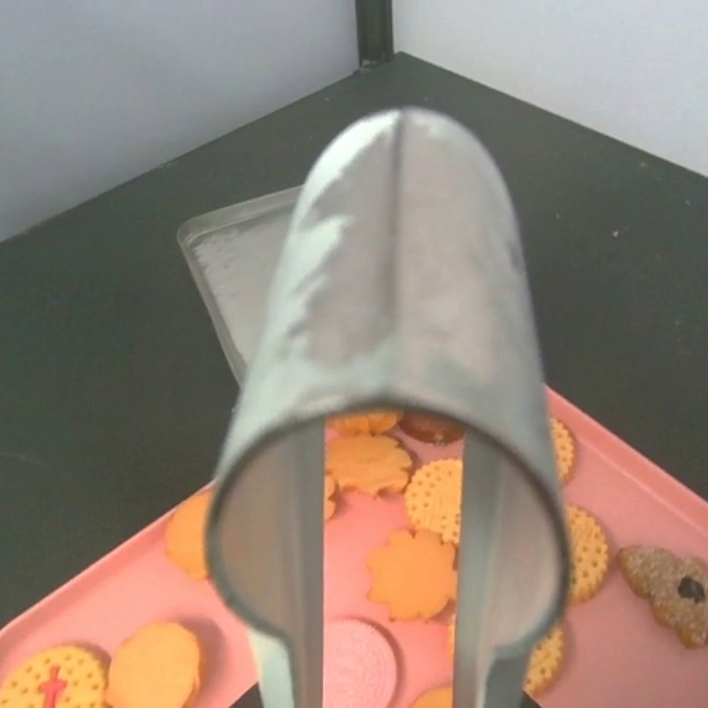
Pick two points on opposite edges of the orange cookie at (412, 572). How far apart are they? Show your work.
Actual size: about 3.9 cm
Opposite edges: (412, 531), (412, 618)
Apparent size = 618 - 531 = 87 px
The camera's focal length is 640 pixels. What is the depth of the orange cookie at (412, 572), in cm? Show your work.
Distance from the camera = focal length * actual size / apparent size = 640 * 3.9 / 87 = 28.7 cm
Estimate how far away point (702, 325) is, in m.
0.389
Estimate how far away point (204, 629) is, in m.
0.281
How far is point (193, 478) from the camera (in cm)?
33.7
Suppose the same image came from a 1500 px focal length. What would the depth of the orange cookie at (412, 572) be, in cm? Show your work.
Distance from the camera = focal length * actual size / apparent size = 1500 * 3.9 / 87 = 67.2 cm
